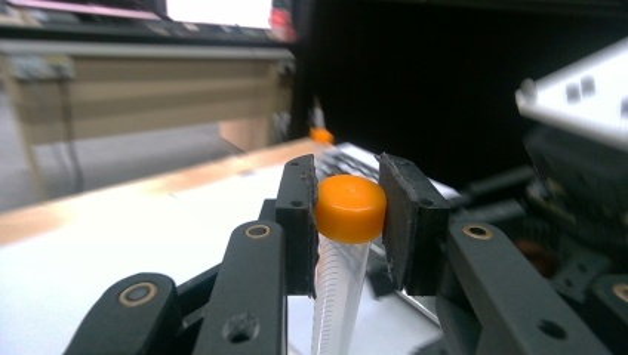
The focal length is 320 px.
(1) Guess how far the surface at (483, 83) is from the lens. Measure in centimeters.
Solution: The depth is 105.5cm.
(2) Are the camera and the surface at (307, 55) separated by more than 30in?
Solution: Yes.
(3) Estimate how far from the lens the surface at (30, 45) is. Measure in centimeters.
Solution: 112.8cm, roughly.
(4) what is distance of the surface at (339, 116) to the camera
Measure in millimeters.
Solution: 1537mm.
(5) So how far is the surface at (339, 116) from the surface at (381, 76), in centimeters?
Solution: Approximately 29.8cm.
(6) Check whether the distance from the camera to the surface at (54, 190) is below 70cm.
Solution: No.
